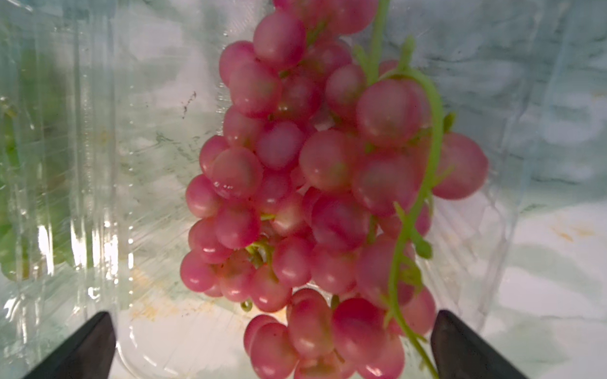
The surface at (80, 125) is less than 0.09 m from camera, true? Write 1 for yes and 0 for no. 0
If I'm looking through this camera, how far away is the surface at (145, 136)? roughly 0.167 m
Which object has the greater depth, the surface at (494, 4) or the surface at (274, 99)? the surface at (494, 4)
How far away from the viewer does the surface at (332, 113) sit? roughly 0.109 m
Can you tell if the surface at (214, 350) is closer to the camera than the surface at (426, 328)? Write 1 for yes and 0 for no. 0
Next, the distance between the surface at (494, 4) and the surface at (214, 350). roughly 0.213 m
